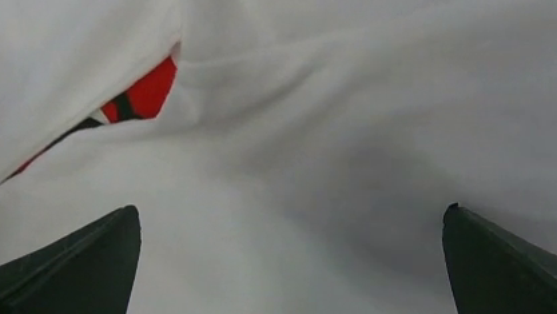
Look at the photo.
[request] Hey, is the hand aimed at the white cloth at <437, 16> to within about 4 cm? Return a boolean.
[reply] false
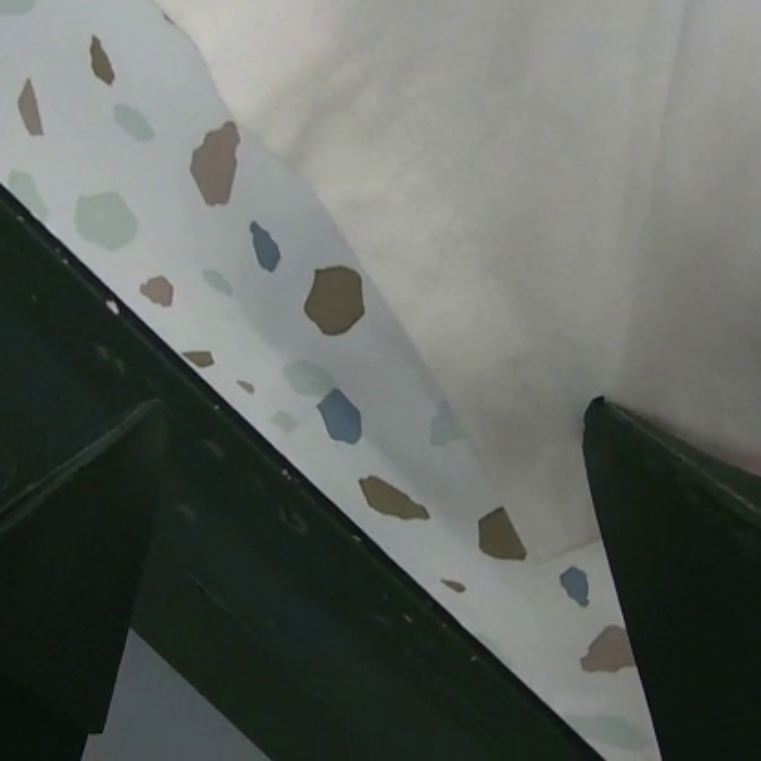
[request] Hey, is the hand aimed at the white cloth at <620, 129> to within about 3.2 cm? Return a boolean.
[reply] false
